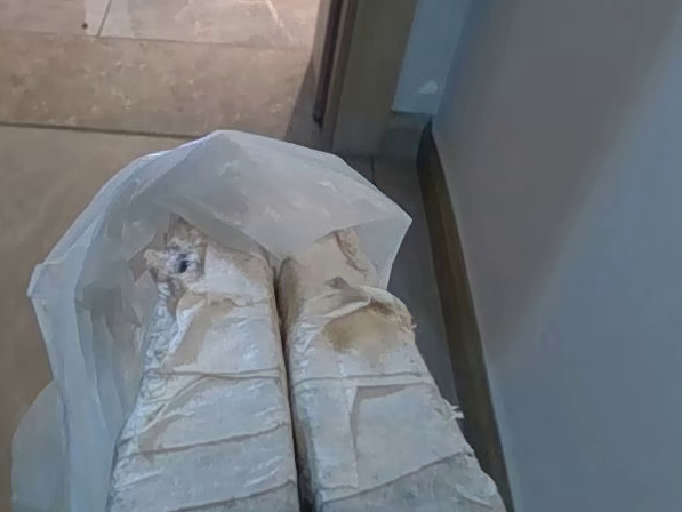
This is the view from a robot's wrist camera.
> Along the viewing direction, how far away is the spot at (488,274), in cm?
86.1 cm
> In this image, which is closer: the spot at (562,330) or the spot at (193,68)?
the spot at (562,330)
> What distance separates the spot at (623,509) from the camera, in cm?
58.6 cm
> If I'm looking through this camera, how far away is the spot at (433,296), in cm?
98.3 cm
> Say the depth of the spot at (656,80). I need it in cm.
57.0 cm
